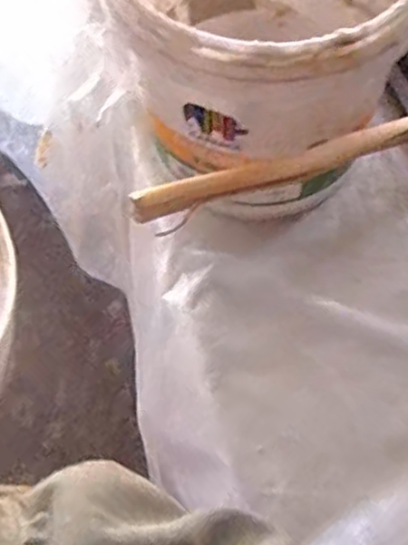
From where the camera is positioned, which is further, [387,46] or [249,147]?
[249,147]

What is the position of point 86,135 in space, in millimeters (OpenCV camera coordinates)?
(-134, -156, 795)

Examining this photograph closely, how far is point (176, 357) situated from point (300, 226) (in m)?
0.175

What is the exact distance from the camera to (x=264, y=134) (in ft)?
1.824

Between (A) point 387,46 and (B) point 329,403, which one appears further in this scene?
(B) point 329,403

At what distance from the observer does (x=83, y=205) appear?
0.889 meters

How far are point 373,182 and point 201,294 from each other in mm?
215

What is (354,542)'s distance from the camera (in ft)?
1.806

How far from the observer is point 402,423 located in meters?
0.589

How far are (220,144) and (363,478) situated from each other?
0.986 feet

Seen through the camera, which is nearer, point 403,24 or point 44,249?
point 403,24

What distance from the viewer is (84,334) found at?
144.3 cm

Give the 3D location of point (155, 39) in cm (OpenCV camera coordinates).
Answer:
(-3.6, -17.0, 50.2)

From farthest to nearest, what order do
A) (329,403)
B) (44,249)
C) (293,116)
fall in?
(44,249)
(329,403)
(293,116)

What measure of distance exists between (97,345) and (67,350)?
0.203 ft

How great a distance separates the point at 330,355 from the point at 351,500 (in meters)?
0.121

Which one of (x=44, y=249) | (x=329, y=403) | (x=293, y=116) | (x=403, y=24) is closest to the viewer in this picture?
(x=403, y=24)

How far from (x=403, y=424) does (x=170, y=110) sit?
330 millimetres

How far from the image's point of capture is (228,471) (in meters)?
0.592

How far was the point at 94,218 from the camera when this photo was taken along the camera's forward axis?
889 mm

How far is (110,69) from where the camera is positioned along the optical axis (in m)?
0.758

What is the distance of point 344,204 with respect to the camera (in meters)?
0.689

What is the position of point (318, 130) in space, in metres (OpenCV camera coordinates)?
(0.094, -0.118, 0.564)
